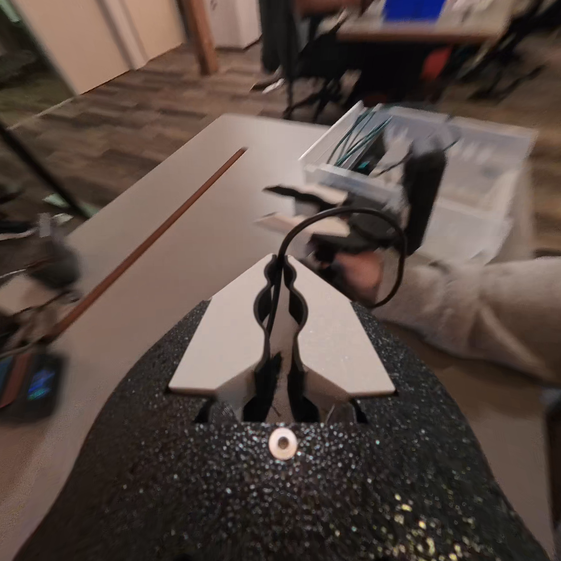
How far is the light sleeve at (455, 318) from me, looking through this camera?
~26 centimeters
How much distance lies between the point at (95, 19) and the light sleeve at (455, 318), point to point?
~479 centimeters
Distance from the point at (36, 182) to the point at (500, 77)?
~422 centimeters
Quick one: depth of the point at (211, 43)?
~278 centimeters
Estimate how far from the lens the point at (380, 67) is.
~149 centimeters
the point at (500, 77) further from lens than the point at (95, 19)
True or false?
false
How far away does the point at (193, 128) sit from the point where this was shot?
~222 centimeters
